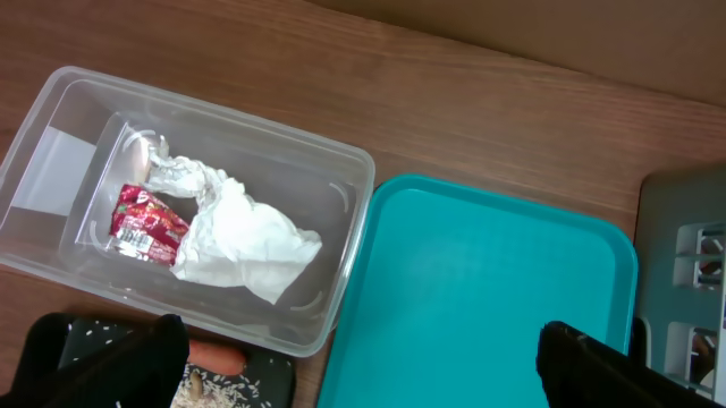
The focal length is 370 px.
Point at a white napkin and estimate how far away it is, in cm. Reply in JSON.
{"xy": [245, 248], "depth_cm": 37.6}
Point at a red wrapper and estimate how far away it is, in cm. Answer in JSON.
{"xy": [150, 228], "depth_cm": 38.1}
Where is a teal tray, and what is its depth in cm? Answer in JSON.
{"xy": [484, 264], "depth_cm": 41.3}
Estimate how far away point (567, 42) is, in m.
0.41
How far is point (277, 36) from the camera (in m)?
0.46
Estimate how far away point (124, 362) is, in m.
0.07
